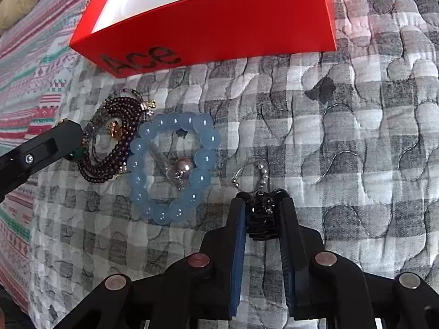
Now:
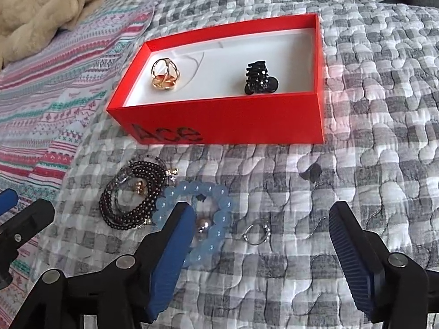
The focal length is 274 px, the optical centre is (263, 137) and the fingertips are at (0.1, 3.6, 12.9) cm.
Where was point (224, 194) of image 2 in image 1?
[207, 125]
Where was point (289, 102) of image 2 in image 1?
out of view
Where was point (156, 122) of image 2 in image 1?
[125, 45]
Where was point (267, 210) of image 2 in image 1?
[263, 144]
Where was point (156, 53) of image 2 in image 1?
out of view
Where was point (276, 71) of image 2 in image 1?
out of view
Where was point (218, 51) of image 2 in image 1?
out of view
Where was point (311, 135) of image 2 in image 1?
[318, 37]
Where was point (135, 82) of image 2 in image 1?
[102, 8]
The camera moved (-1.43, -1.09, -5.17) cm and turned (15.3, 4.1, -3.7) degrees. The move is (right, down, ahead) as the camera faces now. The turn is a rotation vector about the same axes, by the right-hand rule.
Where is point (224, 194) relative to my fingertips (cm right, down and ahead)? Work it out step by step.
In image 1: (207, 125)
Lens distortion: small
Without the rotation = (207, 125) rotated by (-15.3, -4.1, 3.7) degrees = (183, 195)
Shift in x = 183 - 224 = -41 px
Pixels from centre = 183 - 263 = -80 px
Depth = (focal length * move right - pixels from centre * move ahead) / shift = (274 * (-1.43) - (-80) * (-5.17)) / (-41) = (-391.82 - 413.6) / (-41) = -805.42 / (-41) = 19.6 cm
Right of the camera = (x - centre x) * depth / focal length = (224 - 263) * 19.6 / 274 = -2.8 cm
Down from the camera = (y - centre y) * depth / focal length = (194 - 137) * 19.6 / 274 = 4.1 cm
Offset = (right, down, depth) - fingertips = (-2.8, 4.1, 19.6) - (0.1, 3.6, 12.9) = (-2.9, 0.5, 6.7) cm
Between the fingers? no
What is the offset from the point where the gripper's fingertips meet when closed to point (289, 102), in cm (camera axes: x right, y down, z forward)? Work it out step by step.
In image 1: out of view, so can't triangulate
Depth: about 17.3 cm
Right of the camera = (x - centre x) * depth / focal length = (289 - 263) * 17.3 / 274 = 1.6 cm
Down from the camera = (y - centre y) * depth / focal length = (102 - 137) * 17.3 / 274 = -2.2 cm
Offset = (right, down, depth) - fingertips = (1.6, -2.2, 17.3) - (0.1, 3.6, 12.9) = (1.5, -5.8, 4.4) cm
Between the fingers? no
